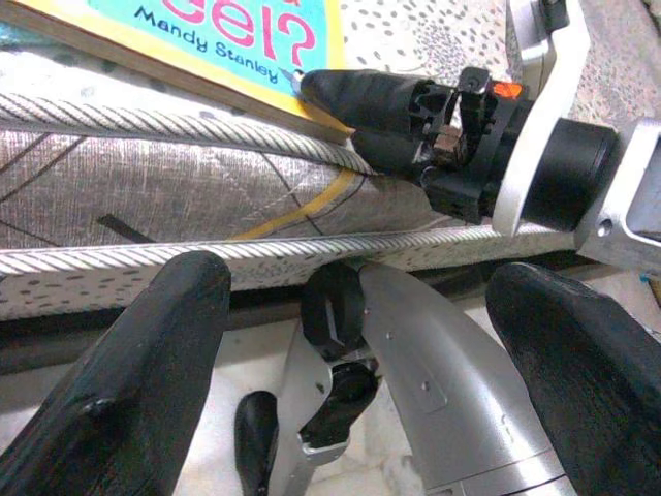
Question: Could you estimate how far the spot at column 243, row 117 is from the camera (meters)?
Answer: 0.201 meters from the camera.

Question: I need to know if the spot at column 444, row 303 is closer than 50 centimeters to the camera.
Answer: yes

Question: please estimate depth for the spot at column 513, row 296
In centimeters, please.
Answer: That's 9.3 centimeters.

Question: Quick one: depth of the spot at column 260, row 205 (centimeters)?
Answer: It's roughly 22.2 centimeters from the lens.

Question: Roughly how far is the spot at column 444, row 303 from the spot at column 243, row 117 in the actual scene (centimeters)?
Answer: The distance is about 20.0 centimeters.

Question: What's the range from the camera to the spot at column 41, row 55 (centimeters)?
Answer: Estimated at 15.7 centimeters.

